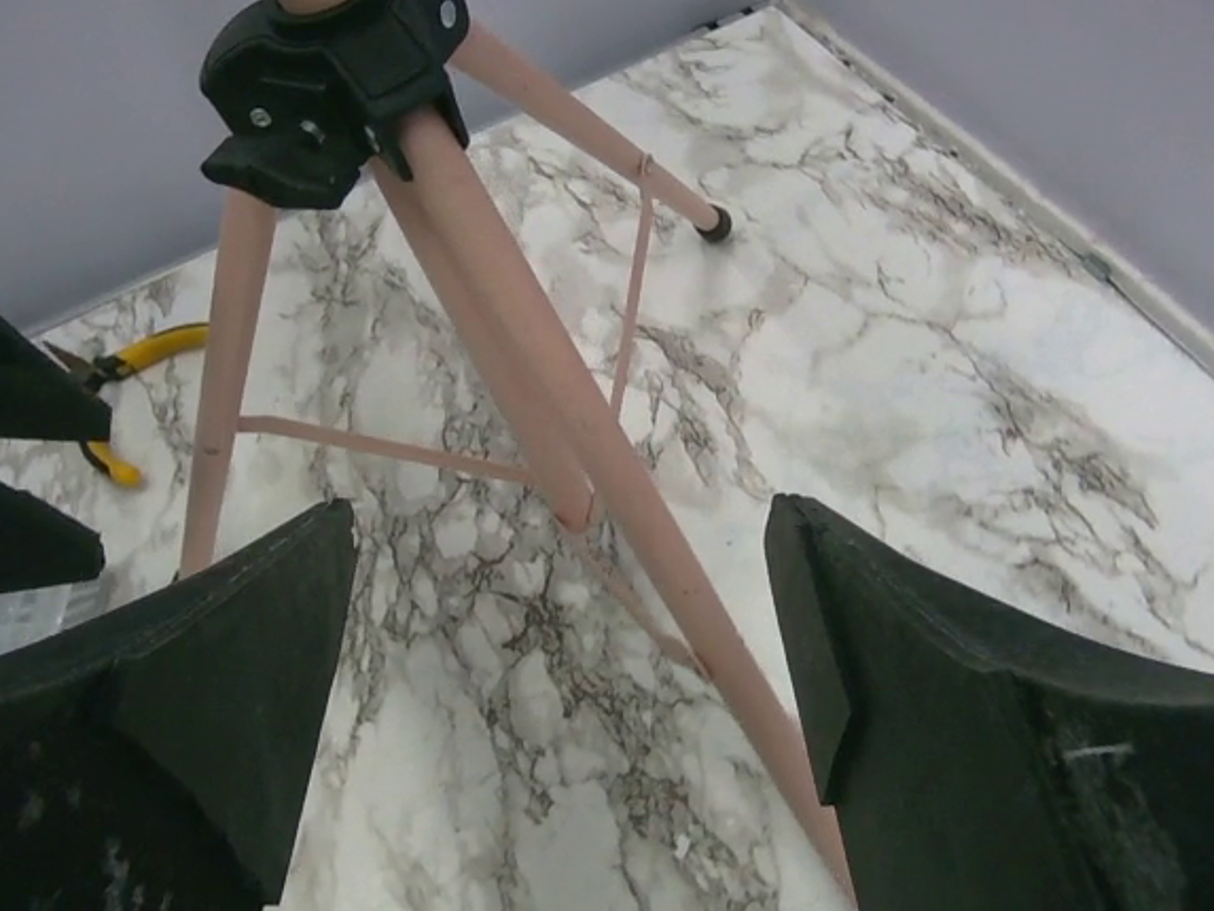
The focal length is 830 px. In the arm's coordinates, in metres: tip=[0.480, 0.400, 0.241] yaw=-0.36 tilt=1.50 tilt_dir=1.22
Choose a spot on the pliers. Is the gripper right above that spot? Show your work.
Pliers: at (174, 340)
Going straight down, the gripper lands at: (679, 785)
Error right in the image ~ -0.294 m
Error up in the image ~ 0.267 m
Image right, in the arm's axes = (cos(yaw), sin(yaw)) = (cos(-0.36), sin(-0.36)) = (0.936, -0.352)
Image up, in the arm's axes = (-sin(yaw), cos(yaw)) = (0.352, 0.936)
Move = error right * image right + error up * image up = -0.294 * (0.936, -0.352) + 0.267 * (0.352, 0.936) = (-0.181, 0.353) m
Target = tip + move = (0.480, 0.400) + (-0.181, 0.353) = (0.299, 0.753) m
Length of the move = sqrt((-0.181)**2 + 0.353**2) = 0.397 m
Lined up (within 0.02 m)? 0.397 >= 0.02, so no
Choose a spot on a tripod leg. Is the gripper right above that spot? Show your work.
Tripod leg: at (248, 221)
Going straight down, the gripper lands at: (679, 785)
Error right in the image ~ -0.069 m
Error up in the image ~ 0.071 m
Image right, in the arm's axes = (cos(yaw), sin(yaw)) = (cos(-0.36), sin(-0.36)) = (0.936, -0.352)
Image up, in the arm's axes = (-sin(yaw), cos(yaw)) = (0.352, 0.936)
Move = error right * image right + error up * image up = -0.069 * (0.936, -0.352) + 0.071 * (0.352, 0.936) = (-0.040, 0.091) m
Target = tip + move = (0.480, 0.400) + (-0.040, 0.091) = (0.440, 0.491) m
Length of the move = sqrt((-0.040)**2 + 0.091**2) = 0.099 m
Lined up (within 0.02 m)? 0.099 >= 0.02, so no
